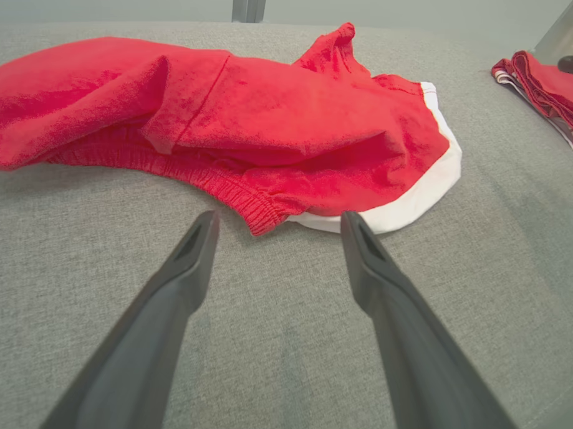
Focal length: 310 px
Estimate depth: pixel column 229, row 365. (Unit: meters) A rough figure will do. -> 0.15 meters
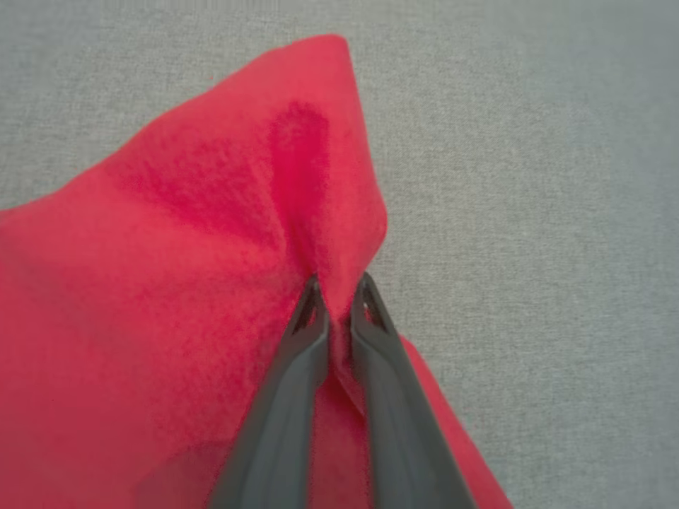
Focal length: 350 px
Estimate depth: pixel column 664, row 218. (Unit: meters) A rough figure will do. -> 0.22 meters
